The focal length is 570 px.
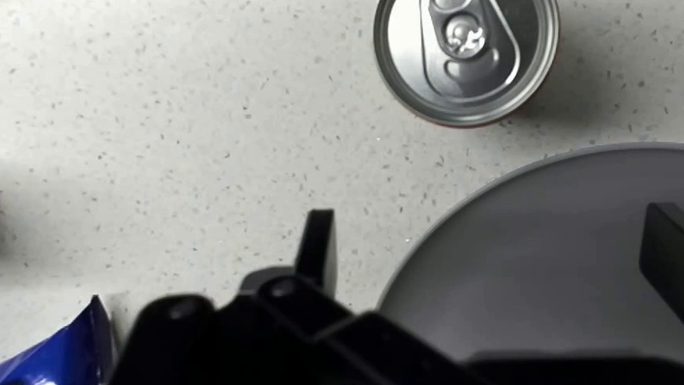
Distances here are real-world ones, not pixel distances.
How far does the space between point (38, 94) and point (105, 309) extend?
0.404 ft

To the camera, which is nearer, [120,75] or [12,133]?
[120,75]

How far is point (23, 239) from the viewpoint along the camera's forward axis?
0.337 metres

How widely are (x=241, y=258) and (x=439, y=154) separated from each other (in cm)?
11.9

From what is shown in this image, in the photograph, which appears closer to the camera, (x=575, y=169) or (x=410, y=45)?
(x=410, y=45)

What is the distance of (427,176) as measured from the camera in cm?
27.7

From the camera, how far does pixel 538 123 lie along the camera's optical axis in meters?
0.260

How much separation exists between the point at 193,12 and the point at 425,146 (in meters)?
0.133

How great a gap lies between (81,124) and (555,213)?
0.248 metres

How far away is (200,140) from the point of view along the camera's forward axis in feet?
0.984

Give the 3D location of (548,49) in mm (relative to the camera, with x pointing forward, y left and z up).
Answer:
(158, -59, 41)

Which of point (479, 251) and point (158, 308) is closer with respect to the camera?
point (158, 308)

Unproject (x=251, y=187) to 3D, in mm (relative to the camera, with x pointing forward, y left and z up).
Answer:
(299, 46, 3)

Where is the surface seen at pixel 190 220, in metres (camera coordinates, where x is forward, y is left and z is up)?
(0.311, 0.080, -0.015)

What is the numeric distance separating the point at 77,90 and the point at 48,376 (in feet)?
0.480

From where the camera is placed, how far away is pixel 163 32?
292 mm

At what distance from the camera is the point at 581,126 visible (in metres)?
0.256

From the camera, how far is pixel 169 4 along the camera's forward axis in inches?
11.34

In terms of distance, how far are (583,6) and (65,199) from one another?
0.934 ft

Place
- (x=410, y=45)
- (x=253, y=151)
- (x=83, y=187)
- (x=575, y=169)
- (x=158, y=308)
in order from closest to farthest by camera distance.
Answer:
(x=158, y=308)
(x=410, y=45)
(x=575, y=169)
(x=253, y=151)
(x=83, y=187)

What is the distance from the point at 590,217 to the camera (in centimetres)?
25.9

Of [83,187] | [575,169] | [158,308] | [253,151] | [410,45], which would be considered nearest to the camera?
[158,308]

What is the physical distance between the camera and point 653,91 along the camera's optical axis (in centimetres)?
24.5
